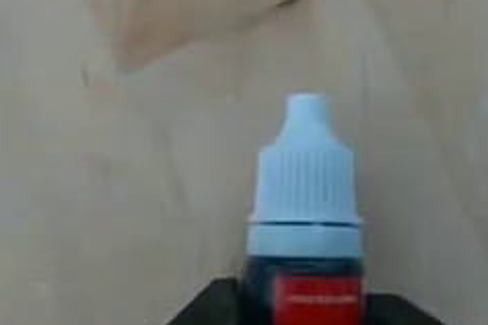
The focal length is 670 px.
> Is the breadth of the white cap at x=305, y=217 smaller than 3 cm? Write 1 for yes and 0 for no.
1
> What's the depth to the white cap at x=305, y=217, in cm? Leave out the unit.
9.6
